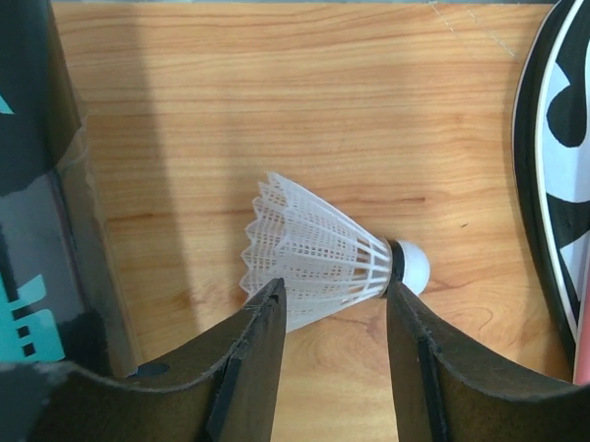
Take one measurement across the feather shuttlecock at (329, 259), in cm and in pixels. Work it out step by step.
True span ~ 5.5 cm
Edges: (293, 330), (350, 220)
Span in pixels = sqrt((350 - 293)**2 + (330 - 220)**2) = 124 px
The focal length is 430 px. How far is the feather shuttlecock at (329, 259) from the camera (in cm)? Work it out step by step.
Distance = focal length * true span / span in pixels = 430 * 5.5 / 124 = 19.1 cm
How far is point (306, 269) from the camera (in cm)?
18.2
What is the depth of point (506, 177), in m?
0.212
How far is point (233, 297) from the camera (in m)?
0.190
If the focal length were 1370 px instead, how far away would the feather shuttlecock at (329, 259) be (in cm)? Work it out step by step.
Distance = focal length * true span / span in pixels = 1370 * 5.5 / 124 = 60.8 cm
